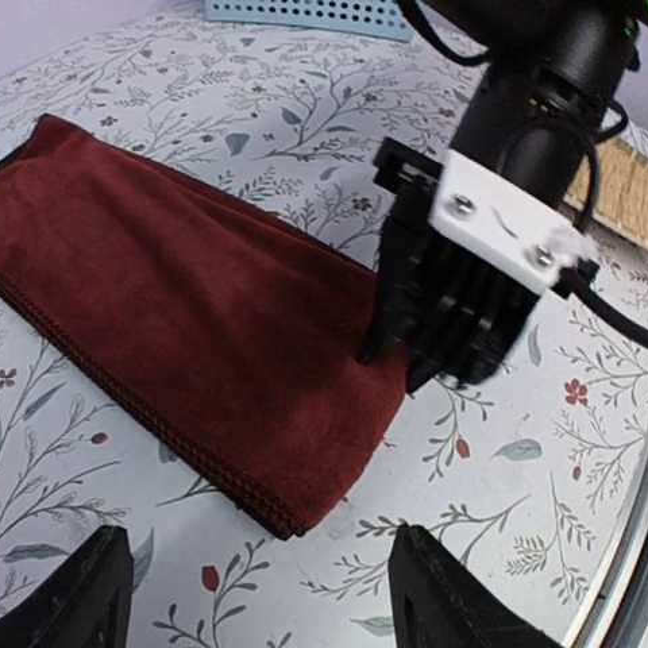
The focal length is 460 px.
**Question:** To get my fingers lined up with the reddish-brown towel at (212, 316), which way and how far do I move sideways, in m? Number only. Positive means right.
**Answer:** -0.025

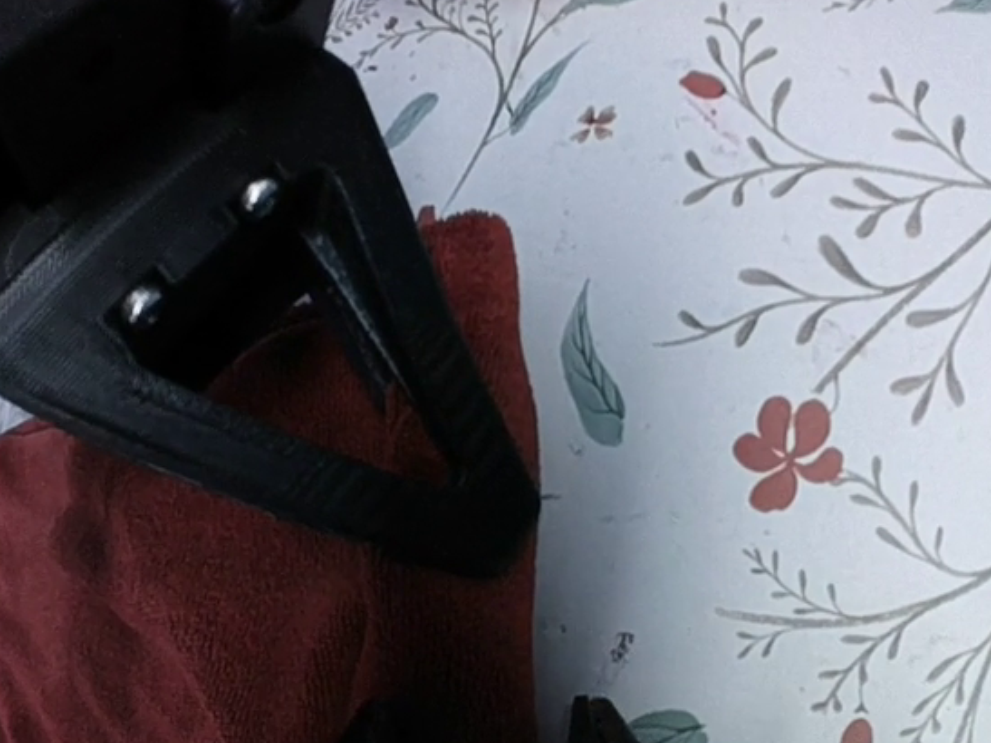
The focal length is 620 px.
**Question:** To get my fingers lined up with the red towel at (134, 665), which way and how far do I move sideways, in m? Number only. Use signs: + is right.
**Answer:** -0.093

